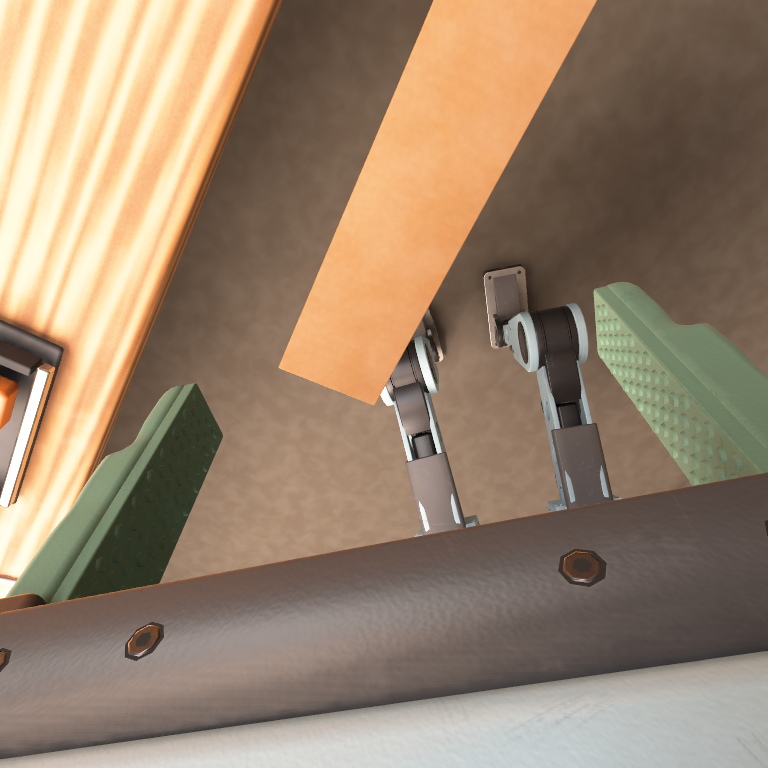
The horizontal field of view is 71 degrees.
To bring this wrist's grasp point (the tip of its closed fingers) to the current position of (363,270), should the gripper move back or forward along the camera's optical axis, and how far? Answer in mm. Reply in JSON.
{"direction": "forward", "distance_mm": 308}

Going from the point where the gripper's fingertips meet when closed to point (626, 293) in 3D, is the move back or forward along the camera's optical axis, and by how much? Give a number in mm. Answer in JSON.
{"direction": "back", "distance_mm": 21}

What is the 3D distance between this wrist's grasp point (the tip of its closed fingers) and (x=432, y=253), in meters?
0.320

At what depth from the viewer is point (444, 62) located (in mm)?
382

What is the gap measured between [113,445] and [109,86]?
1.277 meters

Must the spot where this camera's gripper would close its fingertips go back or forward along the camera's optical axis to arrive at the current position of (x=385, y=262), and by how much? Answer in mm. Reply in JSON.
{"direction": "forward", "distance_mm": 304}

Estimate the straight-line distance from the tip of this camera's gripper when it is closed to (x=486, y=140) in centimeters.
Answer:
32.1

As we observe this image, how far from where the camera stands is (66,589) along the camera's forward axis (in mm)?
94

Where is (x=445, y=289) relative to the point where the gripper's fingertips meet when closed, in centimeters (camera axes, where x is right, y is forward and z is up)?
(13.9, 109.9, 21.4)

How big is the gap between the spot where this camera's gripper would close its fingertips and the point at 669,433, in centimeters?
7.2

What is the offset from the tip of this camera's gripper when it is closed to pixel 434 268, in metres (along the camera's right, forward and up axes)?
(0.040, 0.307, 0.093)

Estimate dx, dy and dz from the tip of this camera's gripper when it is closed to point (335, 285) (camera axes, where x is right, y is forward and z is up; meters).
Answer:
(-0.045, 0.314, 0.080)

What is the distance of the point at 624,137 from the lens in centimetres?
108.6

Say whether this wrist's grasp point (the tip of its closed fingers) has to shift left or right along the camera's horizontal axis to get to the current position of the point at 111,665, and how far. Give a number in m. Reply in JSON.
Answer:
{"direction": "left", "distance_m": 0.034}

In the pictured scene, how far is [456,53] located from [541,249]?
0.878 meters

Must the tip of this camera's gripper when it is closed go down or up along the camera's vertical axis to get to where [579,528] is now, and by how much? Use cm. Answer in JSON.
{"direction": "down", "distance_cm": 2.1}

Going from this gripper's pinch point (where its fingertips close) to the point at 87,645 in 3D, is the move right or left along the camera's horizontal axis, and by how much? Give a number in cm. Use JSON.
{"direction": "left", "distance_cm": 3.8}

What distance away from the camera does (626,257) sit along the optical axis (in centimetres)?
121.2

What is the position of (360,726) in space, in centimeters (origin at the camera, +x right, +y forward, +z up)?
(-0.2, 4.8, -3.1)

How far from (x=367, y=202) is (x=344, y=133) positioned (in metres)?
0.747
